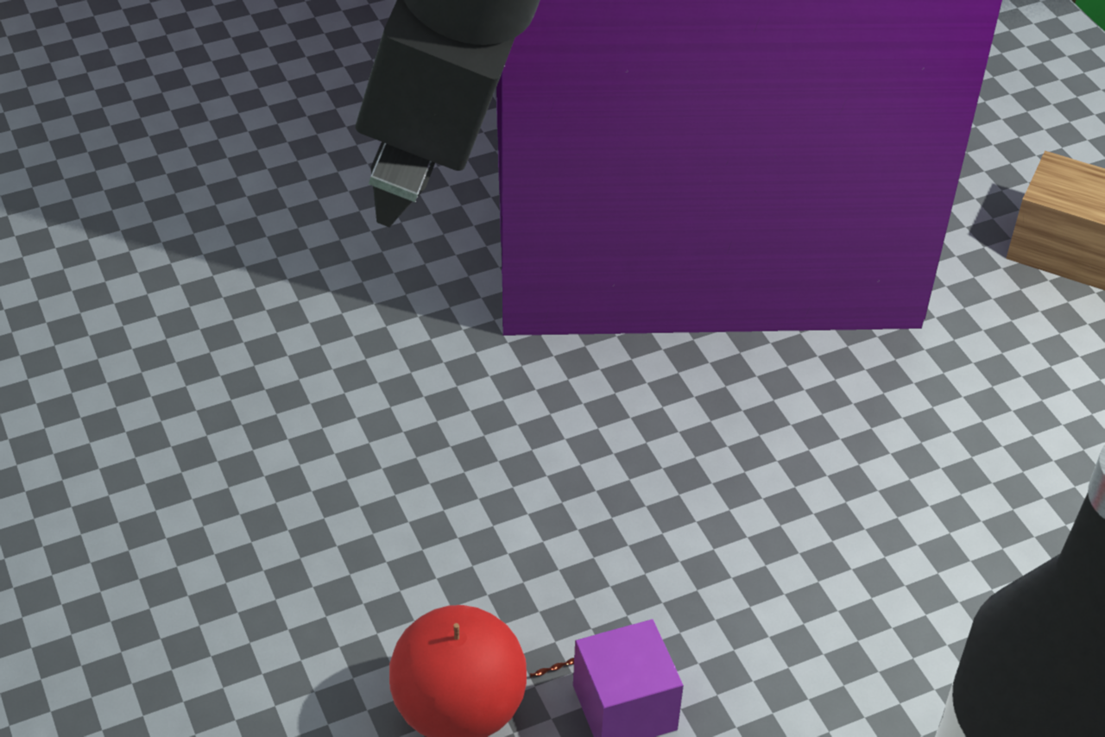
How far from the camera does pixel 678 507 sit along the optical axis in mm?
989

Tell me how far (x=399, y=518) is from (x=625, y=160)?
22.8 cm

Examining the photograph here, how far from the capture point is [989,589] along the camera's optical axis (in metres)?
0.955

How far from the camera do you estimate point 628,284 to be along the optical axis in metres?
1.048

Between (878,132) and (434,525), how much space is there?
318mm

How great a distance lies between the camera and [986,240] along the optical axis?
1.140 meters

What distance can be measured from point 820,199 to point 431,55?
1.157 feet

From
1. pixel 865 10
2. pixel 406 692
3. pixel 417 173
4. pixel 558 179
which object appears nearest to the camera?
pixel 417 173

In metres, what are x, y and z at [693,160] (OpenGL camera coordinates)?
(0.076, 0.113, -0.981)

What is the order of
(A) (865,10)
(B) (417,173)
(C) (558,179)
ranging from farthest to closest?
(C) (558,179)
(A) (865,10)
(B) (417,173)

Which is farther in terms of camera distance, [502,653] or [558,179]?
[558,179]

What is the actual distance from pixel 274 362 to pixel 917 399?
1.224 feet

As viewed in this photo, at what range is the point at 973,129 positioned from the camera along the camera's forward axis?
1.214m

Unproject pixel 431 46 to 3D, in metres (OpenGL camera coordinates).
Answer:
(-0.048, 0.127, -0.717)

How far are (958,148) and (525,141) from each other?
23.5cm

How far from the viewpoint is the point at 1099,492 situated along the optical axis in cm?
62.3

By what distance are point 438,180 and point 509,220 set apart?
17.2 centimetres

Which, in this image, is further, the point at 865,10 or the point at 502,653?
the point at 865,10

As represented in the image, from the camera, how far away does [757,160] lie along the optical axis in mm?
983

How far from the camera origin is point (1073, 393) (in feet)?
3.451

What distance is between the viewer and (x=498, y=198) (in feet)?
3.797

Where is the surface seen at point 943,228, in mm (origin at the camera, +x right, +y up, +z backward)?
(221, 79, -1026)
